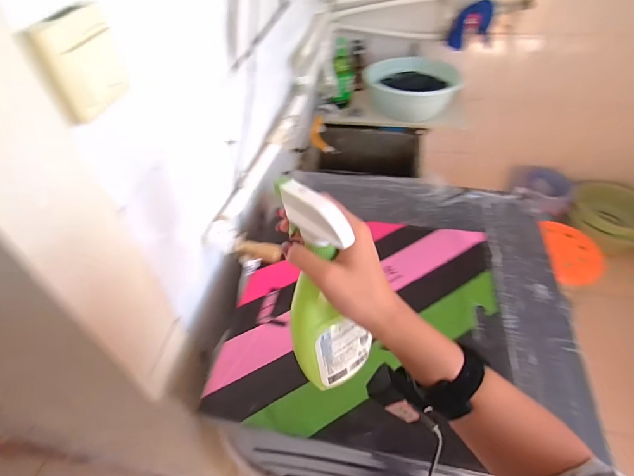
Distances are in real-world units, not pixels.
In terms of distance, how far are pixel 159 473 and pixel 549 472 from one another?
1229 mm

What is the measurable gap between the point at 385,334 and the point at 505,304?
1.511 feet

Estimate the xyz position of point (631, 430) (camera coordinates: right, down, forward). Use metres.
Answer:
(1.062, 0.648, 1.319)

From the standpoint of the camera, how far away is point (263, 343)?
24.03 inches

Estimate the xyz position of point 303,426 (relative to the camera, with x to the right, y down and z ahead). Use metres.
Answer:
(-0.020, 0.269, 0.548)

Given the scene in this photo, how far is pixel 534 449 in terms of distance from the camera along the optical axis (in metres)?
0.308

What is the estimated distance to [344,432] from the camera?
548mm

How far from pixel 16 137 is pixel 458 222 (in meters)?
0.774

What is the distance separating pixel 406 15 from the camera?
1396mm

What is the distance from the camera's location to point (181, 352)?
639 millimetres

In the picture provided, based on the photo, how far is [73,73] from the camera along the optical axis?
32.4cm

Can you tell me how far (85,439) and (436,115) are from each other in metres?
1.605

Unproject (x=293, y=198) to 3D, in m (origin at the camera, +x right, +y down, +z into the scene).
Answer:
(-0.019, -0.033, 0.305)

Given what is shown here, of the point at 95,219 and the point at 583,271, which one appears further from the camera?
the point at 583,271

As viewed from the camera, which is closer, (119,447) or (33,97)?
(33,97)

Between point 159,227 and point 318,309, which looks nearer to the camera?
point 318,309

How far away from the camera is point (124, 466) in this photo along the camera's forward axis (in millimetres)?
1179

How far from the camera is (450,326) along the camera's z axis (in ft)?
2.163

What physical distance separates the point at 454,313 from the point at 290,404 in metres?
0.322

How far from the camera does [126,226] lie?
0.471 m

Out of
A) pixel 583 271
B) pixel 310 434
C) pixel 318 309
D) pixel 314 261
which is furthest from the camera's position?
pixel 583 271

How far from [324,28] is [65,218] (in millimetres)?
1135

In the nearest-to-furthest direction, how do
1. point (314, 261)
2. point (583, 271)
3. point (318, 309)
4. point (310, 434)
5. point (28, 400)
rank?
point (314, 261)
point (318, 309)
point (310, 434)
point (28, 400)
point (583, 271)
